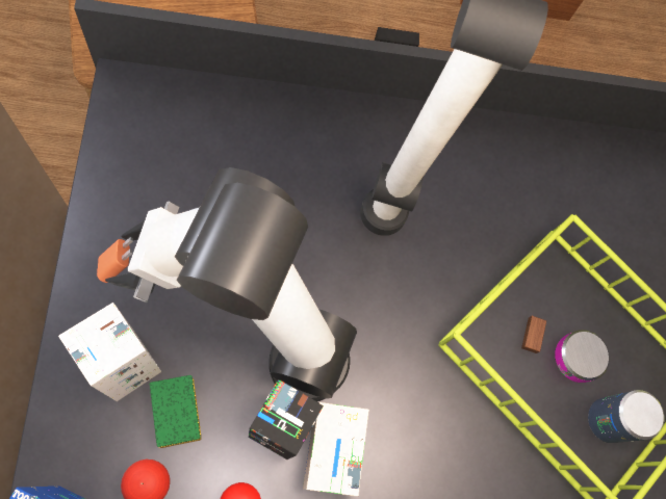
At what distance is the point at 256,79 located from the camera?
1.240 m

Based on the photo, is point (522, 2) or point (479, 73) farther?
point (479, 73)

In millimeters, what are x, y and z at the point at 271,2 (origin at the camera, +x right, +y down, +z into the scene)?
(-204, -821, 2291)

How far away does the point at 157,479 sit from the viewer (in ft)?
3.148

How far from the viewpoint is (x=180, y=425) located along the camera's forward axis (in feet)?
3.285

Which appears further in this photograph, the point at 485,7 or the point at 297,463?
the point at 297,463

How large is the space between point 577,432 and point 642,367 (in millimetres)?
173

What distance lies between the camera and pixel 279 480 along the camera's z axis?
3.379 ft

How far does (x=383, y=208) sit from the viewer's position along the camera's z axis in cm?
110.9

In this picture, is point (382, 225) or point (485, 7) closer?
point (485, 7)

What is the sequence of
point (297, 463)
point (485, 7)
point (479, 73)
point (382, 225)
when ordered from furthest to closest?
1. point (382, 225)
2. point (297, 463)
3. point (479, 73)
4. point (485, 7)

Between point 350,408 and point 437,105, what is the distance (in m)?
0.483

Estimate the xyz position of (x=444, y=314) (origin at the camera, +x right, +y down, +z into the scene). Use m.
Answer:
(0.189, 0.109, 1.143)

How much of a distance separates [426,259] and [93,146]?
589 mm

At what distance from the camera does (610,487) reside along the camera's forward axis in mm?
1085

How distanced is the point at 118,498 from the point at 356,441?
34.9 centimetres

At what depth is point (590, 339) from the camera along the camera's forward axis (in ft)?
3.685

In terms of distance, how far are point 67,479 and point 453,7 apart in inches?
78.04

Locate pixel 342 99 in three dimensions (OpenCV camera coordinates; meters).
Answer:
(0.019, -0.274, 1.250)

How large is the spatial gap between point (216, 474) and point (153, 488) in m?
0.102

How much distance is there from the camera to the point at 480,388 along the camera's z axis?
43.38 inches

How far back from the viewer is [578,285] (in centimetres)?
119.0

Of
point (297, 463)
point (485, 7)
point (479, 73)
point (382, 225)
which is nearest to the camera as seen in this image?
point (485, 7)
